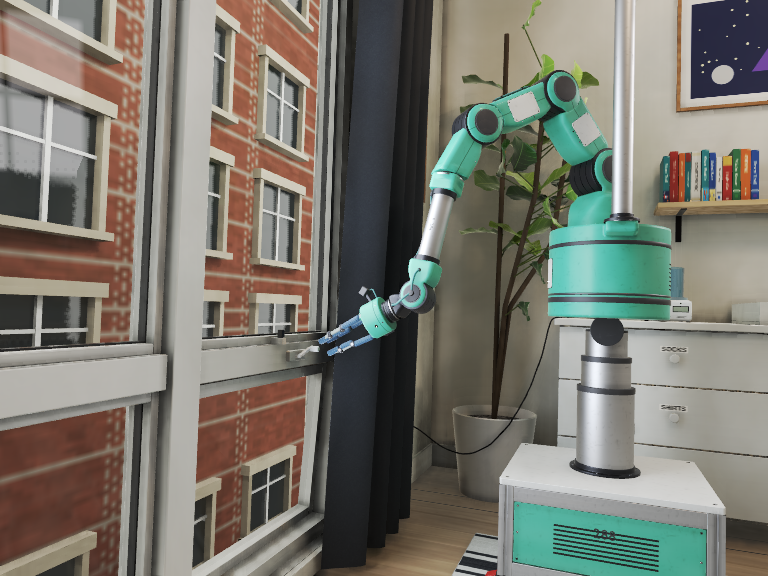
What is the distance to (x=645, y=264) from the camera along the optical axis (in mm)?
1534

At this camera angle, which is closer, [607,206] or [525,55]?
[607,206]

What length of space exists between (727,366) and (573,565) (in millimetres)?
968

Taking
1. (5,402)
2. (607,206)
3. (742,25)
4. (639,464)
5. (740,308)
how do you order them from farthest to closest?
(742,25)
(740,308)
(639,464)
(607,206)
(5,402)

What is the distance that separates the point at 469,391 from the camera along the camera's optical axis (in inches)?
109.20

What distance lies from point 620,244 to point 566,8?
5.553 ft

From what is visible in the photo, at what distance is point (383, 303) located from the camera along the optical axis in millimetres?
1536

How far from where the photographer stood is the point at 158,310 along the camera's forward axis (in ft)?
3.721

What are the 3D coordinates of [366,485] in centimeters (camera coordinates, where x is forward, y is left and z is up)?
(166.6, 5.2, -58.4)

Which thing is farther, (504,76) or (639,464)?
(504,76)

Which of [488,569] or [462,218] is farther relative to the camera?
[462,218]

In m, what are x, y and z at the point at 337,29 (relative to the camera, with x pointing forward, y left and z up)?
(1.880, 0.155, 0.862)

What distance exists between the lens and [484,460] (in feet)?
7.539

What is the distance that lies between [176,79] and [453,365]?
1993 millimetres

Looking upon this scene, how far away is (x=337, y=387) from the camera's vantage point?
5.428 ft

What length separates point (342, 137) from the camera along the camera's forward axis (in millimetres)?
1879

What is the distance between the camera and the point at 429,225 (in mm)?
1522

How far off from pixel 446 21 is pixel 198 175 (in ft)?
7.121

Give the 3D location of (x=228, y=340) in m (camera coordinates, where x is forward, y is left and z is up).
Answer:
(1.351, 0.373, -0.126)

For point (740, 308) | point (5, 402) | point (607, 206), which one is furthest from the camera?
point (740, 308)

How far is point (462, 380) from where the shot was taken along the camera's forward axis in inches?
109.78

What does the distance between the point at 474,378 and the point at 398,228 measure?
121.4 cm

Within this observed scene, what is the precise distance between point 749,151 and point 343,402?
1.900 metres
